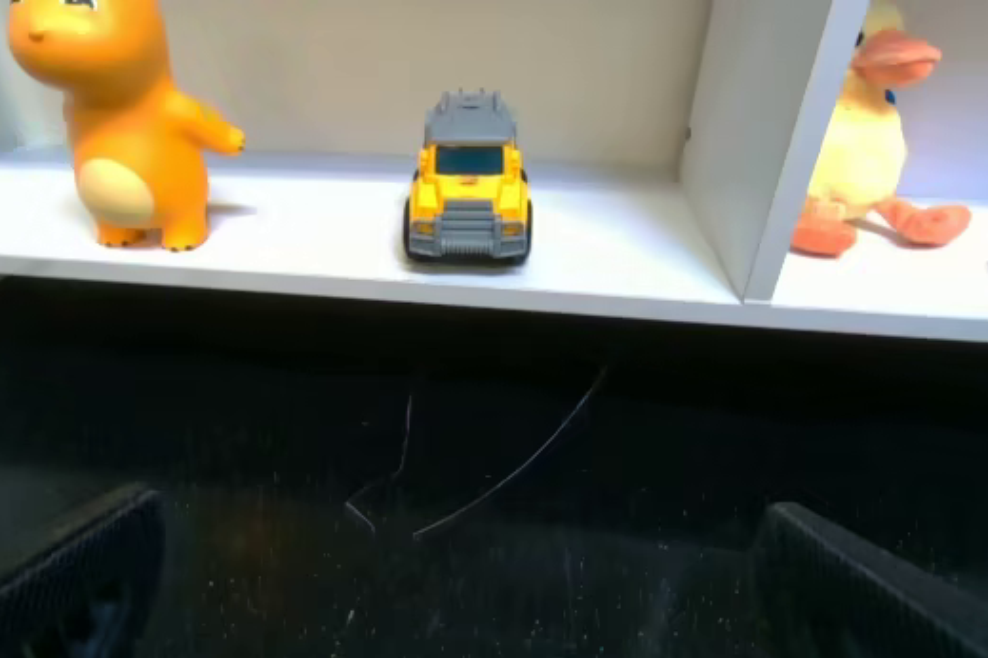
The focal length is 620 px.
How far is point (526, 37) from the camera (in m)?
0.408
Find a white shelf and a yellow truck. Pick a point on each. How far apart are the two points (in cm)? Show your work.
White shelf: at (307, 267), depth ≈ 31.3 cm
Yellow truck: at (469, 175), depth ≈ 28.6 cm
Gap across the image ≈ 8.9 cm
Depth gap = 31.3 − 28.6 = 2.7 cm
Distance = √(gap across the image² + depth gap²) = √(8.9² + 2.7²) = 9.3 cm
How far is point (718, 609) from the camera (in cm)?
25.0
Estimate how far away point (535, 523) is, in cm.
28.9
